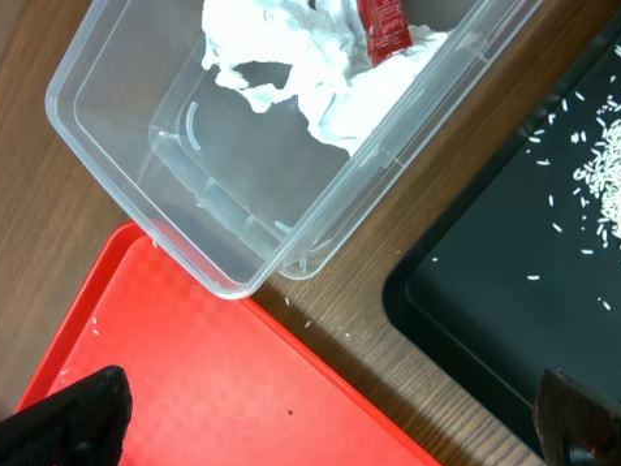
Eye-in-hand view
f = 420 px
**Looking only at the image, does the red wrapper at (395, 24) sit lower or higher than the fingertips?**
Higher.

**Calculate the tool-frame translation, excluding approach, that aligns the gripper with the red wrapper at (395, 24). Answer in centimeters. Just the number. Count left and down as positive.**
[-3.6, -8.0]

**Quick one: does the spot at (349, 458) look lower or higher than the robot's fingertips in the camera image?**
Lower.

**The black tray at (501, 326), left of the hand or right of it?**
right

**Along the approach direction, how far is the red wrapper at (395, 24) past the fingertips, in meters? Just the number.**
0.210

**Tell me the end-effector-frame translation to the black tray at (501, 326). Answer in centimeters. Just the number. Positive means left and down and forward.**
[-11.2, 10.1, 15.8]

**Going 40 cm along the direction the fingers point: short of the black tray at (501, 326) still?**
No.

